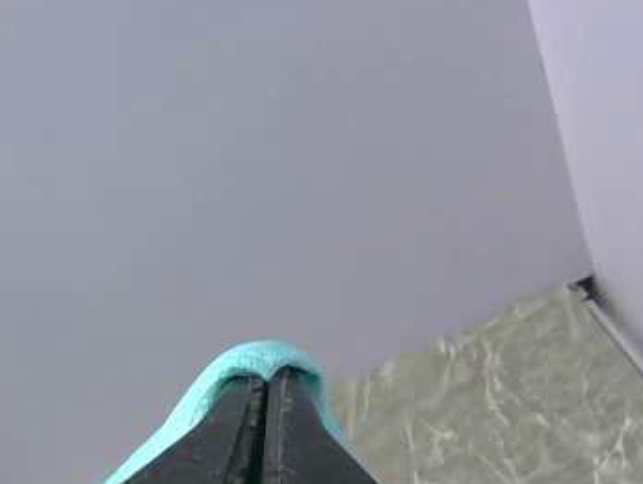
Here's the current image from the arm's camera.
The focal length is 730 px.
distance the surface at (519, 401) and the surface at (393, 388)
I need it in mm.
roughly 151 mm
how far away is the surface at (272, 287) from the surface at (565, 151)
I need it in mm.
roughly 348 mm
The surface at (393, 388) is how far from the camera? I need it in mm.
roughly 857 mm
Say the depth of the surface at (422, 375). I need it in mm.
roughly 855 mm
Taking depth into account, what's the distance between the surface at (491, 276) and the surface at (303, 8)? I need it in mm.
roughly 383 mm
How far off is the surface at (565, 151) from whoever took this picture? I need it in mm.
roughly 790 mm
How far does the surface at (303, 8) lie from the point of view of this shot? I need it in mm.
roughly 666 mm
Looking at this photo, what's the depth of the surface at (491, 276)? I need it in mm.
roughly 862 mm
